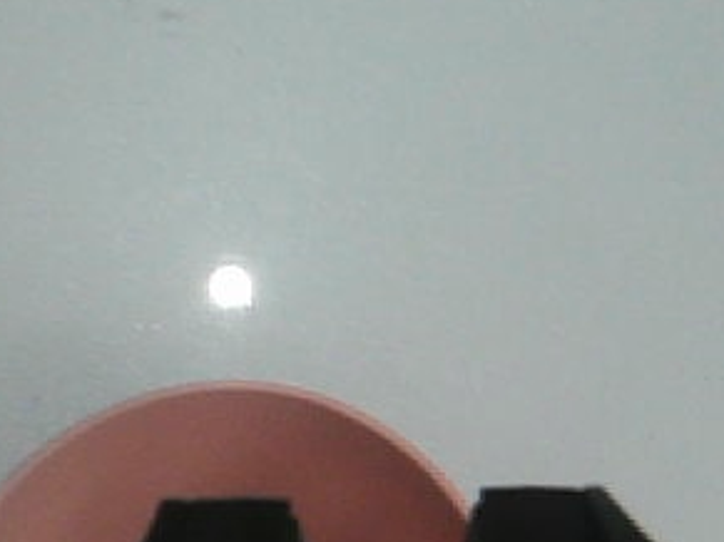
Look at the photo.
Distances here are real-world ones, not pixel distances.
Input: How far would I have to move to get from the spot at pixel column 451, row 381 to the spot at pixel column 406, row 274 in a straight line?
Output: 4.2cm
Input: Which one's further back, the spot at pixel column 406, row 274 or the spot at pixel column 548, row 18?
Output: the spot at pixel column 548, row 18
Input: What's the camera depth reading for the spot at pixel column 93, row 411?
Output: 37.5cm
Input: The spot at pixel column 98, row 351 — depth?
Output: 38.6cm
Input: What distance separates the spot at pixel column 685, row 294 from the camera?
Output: 40.7cm
